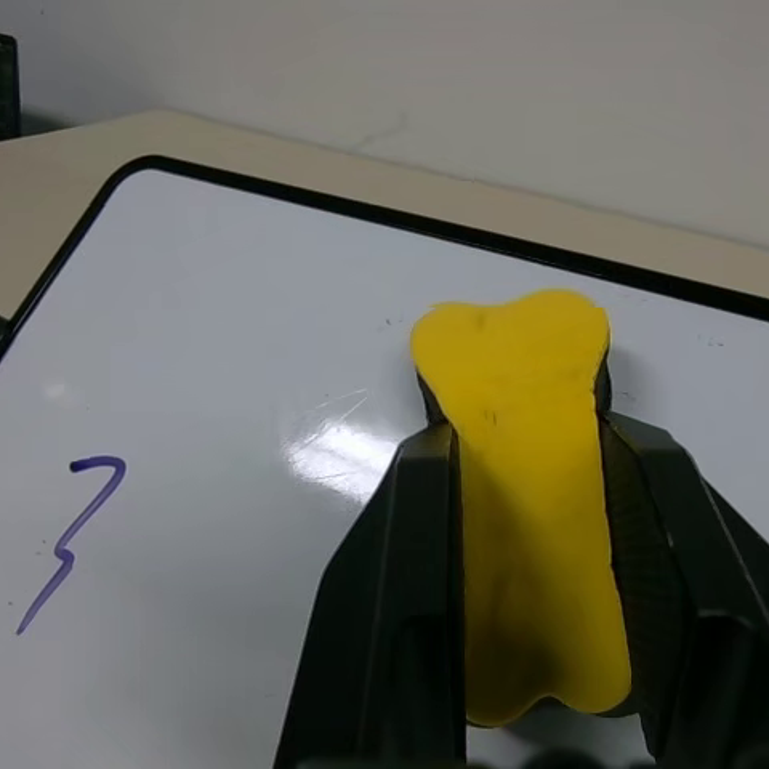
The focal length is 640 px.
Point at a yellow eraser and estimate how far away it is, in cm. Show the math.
Pixel: (508, 369)
Edges: (505, 304), (555, 695)
Size in the image = sqrt((555 - 505)**2 + (695 - 304)**2) = 394 px
Physical size ~ 6.4 cm
Distance from the camera = focal length * physical size / size in the image = 640 * 6.4 / 394 = 10.4 cm
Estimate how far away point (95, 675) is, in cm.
12.3
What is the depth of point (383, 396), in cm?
13.3
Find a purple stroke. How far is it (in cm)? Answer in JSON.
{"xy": [66, 556], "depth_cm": 13.4}
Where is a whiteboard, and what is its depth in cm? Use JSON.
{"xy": [212, 340], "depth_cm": 14.6}
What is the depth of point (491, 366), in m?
0.107
